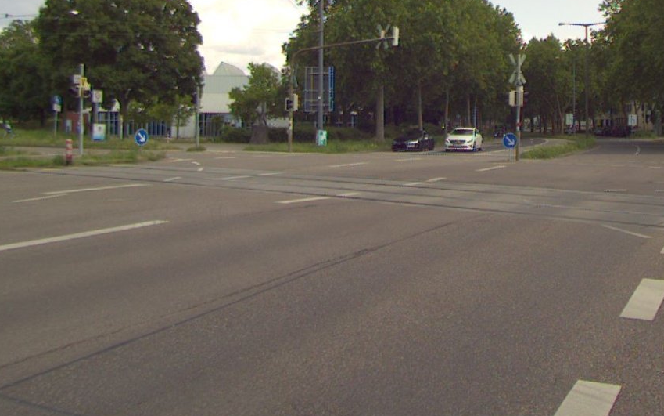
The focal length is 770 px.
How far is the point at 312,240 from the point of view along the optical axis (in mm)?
9039

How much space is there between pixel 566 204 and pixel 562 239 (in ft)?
13.3

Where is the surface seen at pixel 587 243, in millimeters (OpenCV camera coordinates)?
(2951, 396, 8743)

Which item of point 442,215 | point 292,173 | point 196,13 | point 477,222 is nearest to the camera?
point 477,222

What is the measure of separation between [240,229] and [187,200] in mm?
3592

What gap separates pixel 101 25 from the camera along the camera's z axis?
182ft

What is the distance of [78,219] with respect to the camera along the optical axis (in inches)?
430

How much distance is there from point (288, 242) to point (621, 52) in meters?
66.3

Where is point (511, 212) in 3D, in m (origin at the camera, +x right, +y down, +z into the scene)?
(2.78, 0.08, 11.78)

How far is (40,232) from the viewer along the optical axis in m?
9.71

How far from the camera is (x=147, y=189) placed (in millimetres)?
15012

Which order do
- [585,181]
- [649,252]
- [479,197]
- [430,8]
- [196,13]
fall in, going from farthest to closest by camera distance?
[196,13], [430,8], [585,181], [479,197], [649,252]

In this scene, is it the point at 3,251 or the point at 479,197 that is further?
the point at 479,197

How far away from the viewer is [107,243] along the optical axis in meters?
8.87

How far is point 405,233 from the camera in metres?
9.43

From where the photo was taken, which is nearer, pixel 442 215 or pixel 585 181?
pixel 442 215

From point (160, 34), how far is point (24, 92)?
1163 inches

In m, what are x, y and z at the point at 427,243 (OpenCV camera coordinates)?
(1.08, 0.38, 8.66)

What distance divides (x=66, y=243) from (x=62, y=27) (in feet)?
170

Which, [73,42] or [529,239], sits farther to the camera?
[73,42]

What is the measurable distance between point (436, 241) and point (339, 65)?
44.8 m

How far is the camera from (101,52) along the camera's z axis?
59.6m

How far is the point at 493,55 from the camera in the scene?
7442 centimetres
